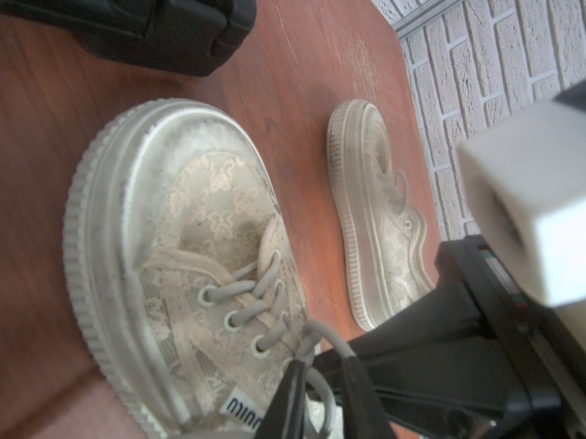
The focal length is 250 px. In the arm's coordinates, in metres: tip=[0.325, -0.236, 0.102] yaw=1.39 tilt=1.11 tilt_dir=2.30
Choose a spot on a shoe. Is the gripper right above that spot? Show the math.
Shoe: pixel (384, 226)
Where the gripper would land: (273, 357)
Offset right in the picture ≈ 0.140 m
Offset up in the picture ≈ 0.097 m
Picture right, in the arm's axes = (cos(yaw), sin(yaw)) = (cos(1.39), sin(1.39)) = (0.180, 0.984)
Picture up, in the arm's axes = (-sin(yaw), cos(yaw)) = (-0.984, 0.180)
Move = offset right * picture right + offset up * picture up = 0.140 * (0.180, 0.984) + 0.097 * (-0.984, 0.180) = (-0.070, 0.155) m
Goal = tip + move = (0.325, -0.236) + (-0.070, 0.155) = (0.255, -0.081) m
Length of the move = sqrt((-0.070)^2 + 0.155^2) = 0.170 m
Lined up (within 0.02 m)? 0.170 >= 0.02, so no
